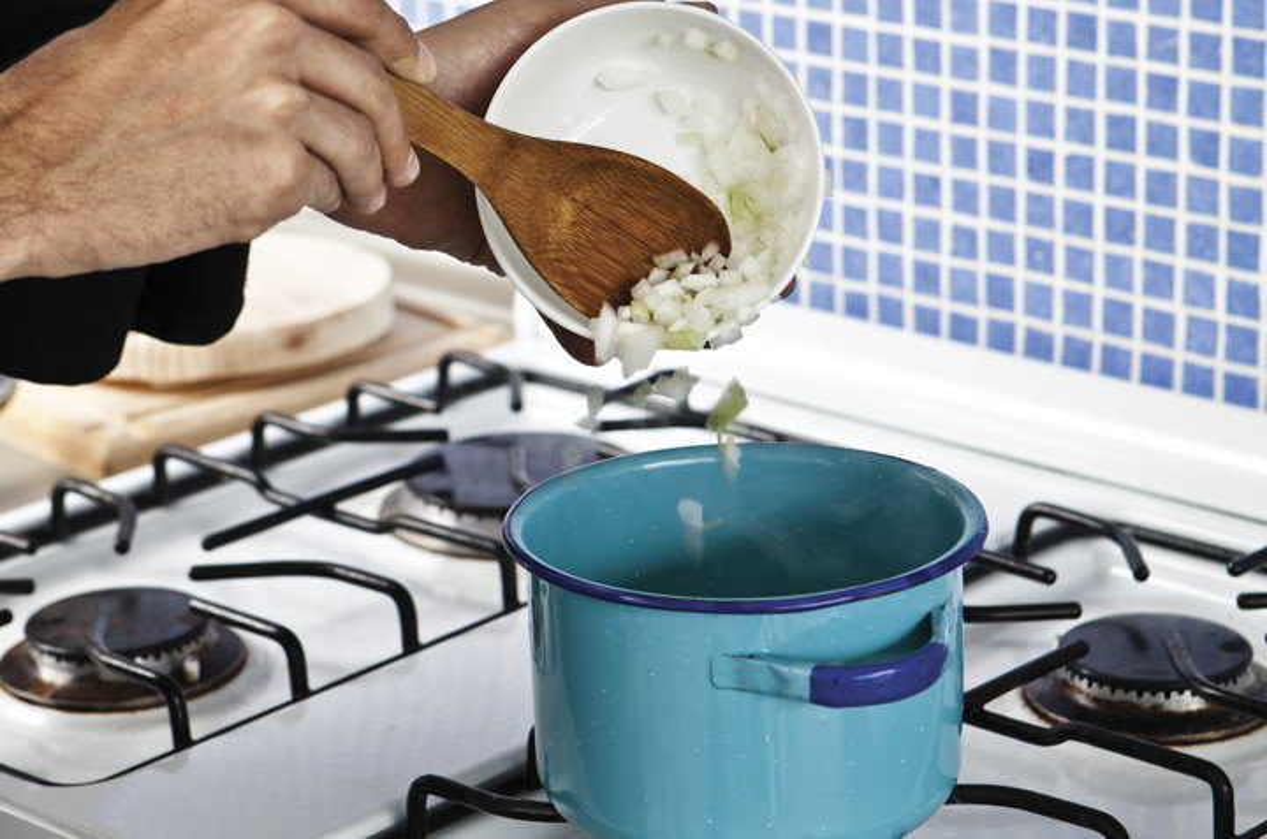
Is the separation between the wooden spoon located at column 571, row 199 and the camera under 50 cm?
no
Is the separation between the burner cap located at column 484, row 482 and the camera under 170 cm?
yes
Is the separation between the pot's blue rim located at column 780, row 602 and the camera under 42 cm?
no
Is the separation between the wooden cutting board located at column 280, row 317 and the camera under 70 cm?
no
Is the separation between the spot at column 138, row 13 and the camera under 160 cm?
yes
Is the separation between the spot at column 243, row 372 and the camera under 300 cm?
yes
